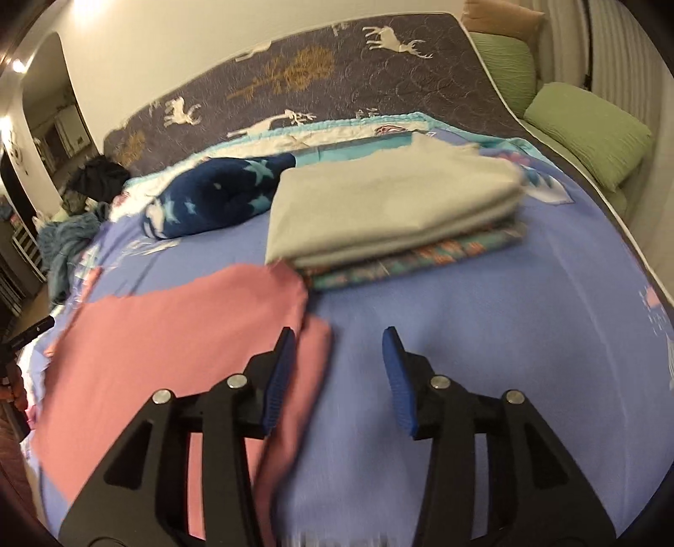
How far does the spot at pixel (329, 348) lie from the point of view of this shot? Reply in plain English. The spot at pixel (329, 348) lies at roughly 6.7 inches from the camera.
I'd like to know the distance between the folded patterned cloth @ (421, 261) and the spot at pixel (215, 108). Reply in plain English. The distance of the folded patterned cloth @ (421, 261) from the spot at pixel (215, 108) is about 43.5 inches.
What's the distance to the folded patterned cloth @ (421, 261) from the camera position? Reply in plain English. Measured from the camera, the folded patterned cloth @ (421, 261) is 7.8 inches away.
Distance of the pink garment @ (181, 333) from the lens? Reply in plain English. The depth of the pink garment @ (181, 333) is 7.5 inches.
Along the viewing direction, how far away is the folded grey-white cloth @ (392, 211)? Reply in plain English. From the viewpoint of this photo, the folded grey-white cloth @ (392, 211) is 7.7 inches away.
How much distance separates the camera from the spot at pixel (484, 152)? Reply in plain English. The distance between the lens and the spot at pixel (484, 152) is 12.3 inches.
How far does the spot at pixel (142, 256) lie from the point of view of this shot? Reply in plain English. The distance from the camera to the spot at pixel (142, 256) is 13.8 inches.
